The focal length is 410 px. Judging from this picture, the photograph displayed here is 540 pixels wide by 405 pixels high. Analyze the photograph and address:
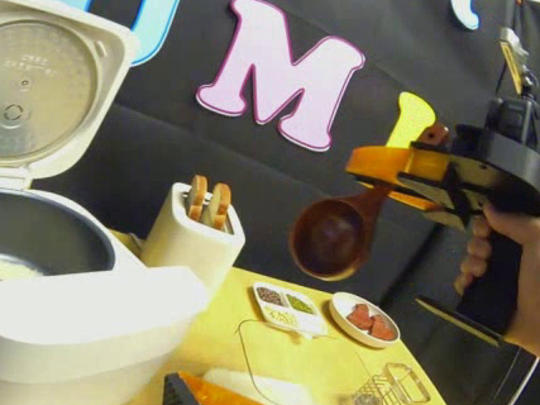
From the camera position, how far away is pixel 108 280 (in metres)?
0.274

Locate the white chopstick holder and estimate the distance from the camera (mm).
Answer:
(192,238), 580 mm

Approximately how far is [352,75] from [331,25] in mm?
133

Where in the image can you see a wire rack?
[391, 398]

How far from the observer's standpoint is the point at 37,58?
357 millimetres

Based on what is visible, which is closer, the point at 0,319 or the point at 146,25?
the point at 0,319

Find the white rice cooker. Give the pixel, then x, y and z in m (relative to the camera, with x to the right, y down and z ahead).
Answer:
(38,323), at (-0.134, 0.087, 0.206)

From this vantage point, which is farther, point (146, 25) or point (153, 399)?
point (146, 25)

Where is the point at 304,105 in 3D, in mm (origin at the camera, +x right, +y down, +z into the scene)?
(90, -237, 896)

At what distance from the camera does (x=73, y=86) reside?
0.416 metres

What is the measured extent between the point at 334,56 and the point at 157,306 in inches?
31.20

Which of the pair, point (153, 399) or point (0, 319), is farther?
point (153, 399)

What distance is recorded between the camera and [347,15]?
34.10 inches

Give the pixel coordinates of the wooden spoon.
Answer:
[328,232]

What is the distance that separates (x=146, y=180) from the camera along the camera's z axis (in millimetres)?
823

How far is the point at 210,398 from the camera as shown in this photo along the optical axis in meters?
0.127

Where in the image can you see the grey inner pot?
[20,232]

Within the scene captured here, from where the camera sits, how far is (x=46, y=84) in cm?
38.6

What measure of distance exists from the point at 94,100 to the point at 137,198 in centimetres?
41.0

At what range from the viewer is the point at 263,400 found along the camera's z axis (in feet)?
1.636

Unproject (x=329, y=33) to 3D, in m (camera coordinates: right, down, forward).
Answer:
(0.176, -0.418, 0.865)

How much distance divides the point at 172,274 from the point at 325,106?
2.268 feet

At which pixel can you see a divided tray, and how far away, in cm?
(287, 308), 79.3 cm
